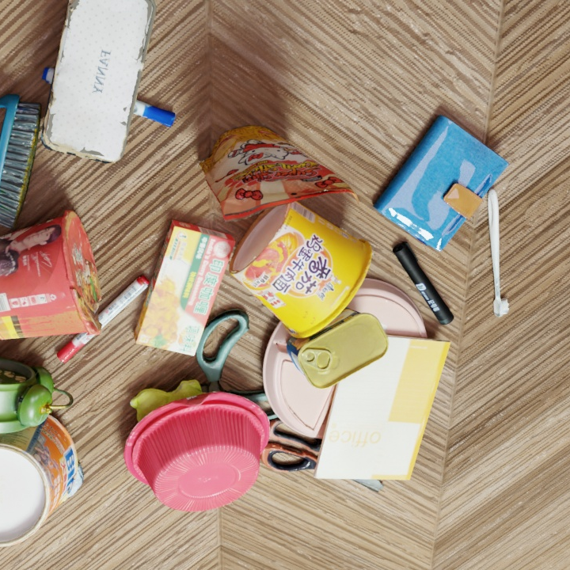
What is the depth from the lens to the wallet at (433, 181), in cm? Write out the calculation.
Edges: (474, 137), (406, 231)
Physical size across the line of sight ≈ 13.9 cm
Apparent size = √((474 − 406)² + (231 − 137)²) = 116 px
Focal length ≈ 730 px
Distance from the camera = focal length × physical size ÷ apparent size = 730 × 13.9 ÷ 116 = 87.5 cm
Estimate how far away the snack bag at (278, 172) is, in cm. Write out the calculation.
Edges: (220, 209), (349, 185)
Physical size across the line of sight ≈ 13.2 cm
Apparent size = √((349 − 220)² + (209 − 185)²) = 131 px
Distance from the camera = focal length × physical size ÷ apparent size = 730 × 13.2 ÷ 131 = 73.6 cm
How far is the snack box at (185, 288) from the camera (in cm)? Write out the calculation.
Edges: (204, 228), (163, 350)
Physical size across the line of sight ≈ 15.3 cm
Apparent size = √((204 − 163)² + (350 − 228)²) = 129 px
Distance from the camera = focal length × physical size ÷ apparent size = 730 × 15.3 ÷ 129 = 86.6 cm
